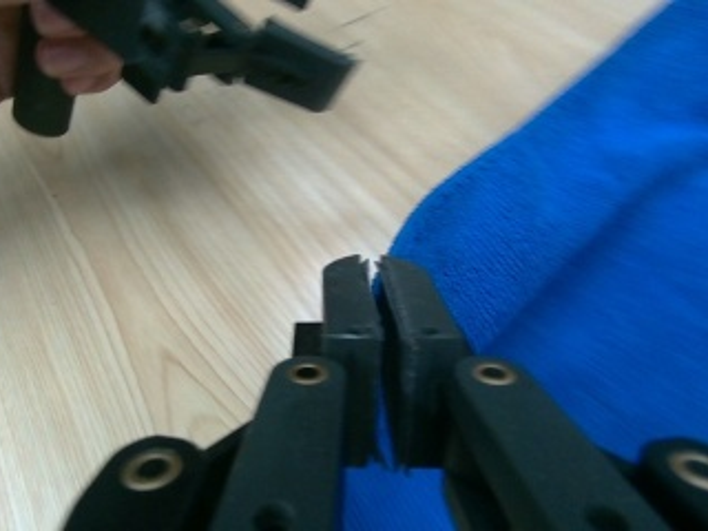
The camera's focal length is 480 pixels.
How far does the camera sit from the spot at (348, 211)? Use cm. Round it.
Approximately 22cm.

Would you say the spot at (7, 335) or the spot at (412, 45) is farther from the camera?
The spot at (412, 45) is further.

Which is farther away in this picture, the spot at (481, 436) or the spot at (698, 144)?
Probably the spot at (698, 144).

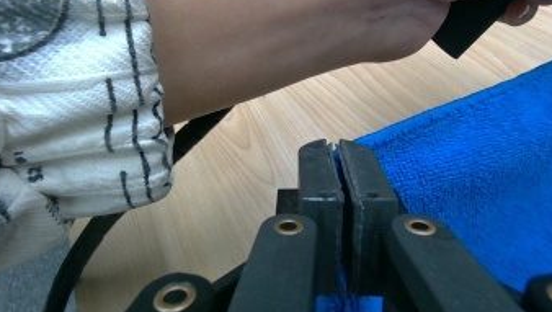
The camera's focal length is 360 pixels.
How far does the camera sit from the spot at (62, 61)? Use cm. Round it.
Approximately 9cm.

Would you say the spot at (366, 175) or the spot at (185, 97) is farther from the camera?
The spot at (185, 97) is further.

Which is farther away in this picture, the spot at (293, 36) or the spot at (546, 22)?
Probably the spot at (546, 22).

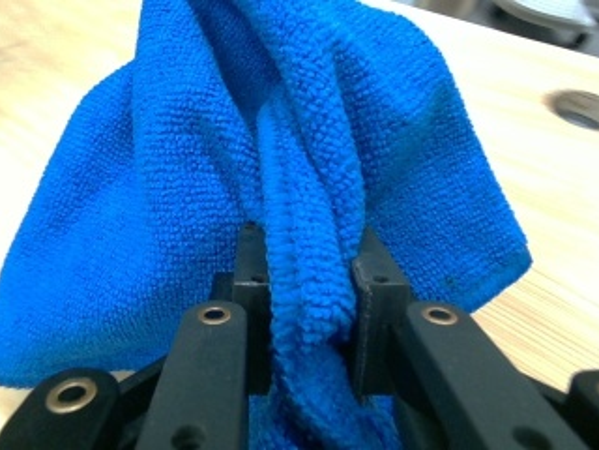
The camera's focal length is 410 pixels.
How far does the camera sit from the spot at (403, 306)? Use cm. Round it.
Approximately 8cm.

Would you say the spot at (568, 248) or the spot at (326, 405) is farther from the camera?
The spot at (568, 248) is further.

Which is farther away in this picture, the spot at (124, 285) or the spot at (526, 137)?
Probably the spot at (526, 137).

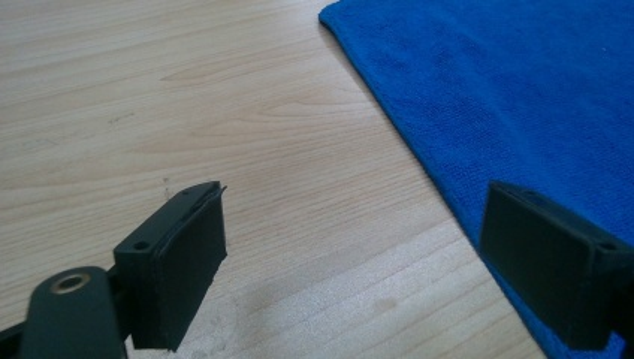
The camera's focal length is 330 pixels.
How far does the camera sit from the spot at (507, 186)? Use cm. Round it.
Approximately 9cm.

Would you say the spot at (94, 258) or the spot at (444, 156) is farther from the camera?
The spot at (444, 156) is further.

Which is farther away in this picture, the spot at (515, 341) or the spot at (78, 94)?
Probably the spot at (78, 94).

